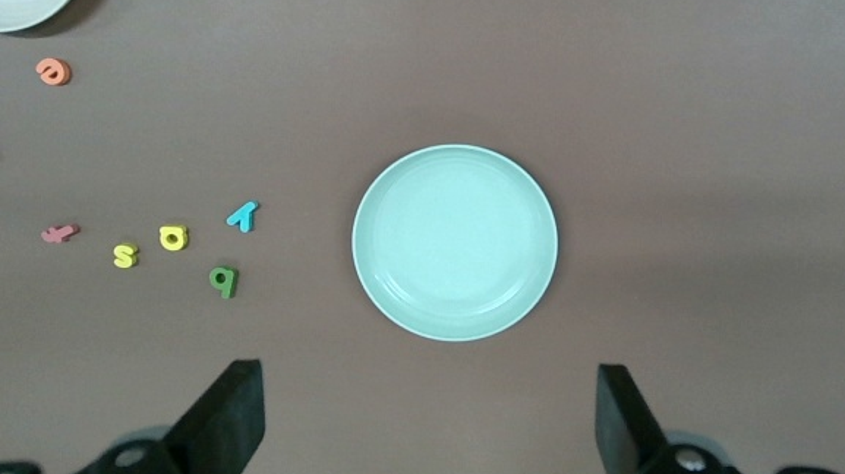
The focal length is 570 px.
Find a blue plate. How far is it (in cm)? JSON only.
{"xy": [454, 237], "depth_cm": 56.6}
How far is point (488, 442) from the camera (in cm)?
61.0
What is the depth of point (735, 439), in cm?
60.1
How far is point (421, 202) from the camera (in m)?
0.559
